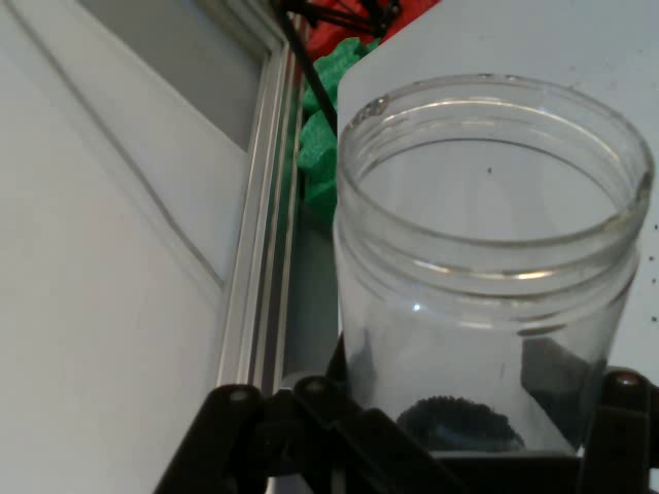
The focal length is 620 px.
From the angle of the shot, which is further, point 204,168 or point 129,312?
point 204,168

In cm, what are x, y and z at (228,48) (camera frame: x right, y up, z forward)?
(-17.2, 33.6, 106.1)

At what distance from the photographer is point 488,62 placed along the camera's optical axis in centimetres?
62.8

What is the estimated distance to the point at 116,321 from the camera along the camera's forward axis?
642mm

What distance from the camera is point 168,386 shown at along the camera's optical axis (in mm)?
657

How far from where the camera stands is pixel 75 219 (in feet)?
2.151

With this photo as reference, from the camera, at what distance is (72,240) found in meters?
0.642

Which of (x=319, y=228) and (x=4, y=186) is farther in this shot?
(x=319, y=228)

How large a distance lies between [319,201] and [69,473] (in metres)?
0.496

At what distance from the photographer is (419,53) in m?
0.730

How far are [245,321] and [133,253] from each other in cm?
14.9

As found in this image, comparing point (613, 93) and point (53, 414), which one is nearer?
point (613, 93)

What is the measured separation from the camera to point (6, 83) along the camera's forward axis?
0.656 m

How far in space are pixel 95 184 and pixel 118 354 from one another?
0.647ft

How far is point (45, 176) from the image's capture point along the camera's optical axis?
64.8cm

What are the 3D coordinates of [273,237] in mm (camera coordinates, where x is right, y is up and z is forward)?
(-70, 12, 776)

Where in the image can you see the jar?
[484,268]

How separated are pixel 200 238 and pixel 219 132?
0.695 feet
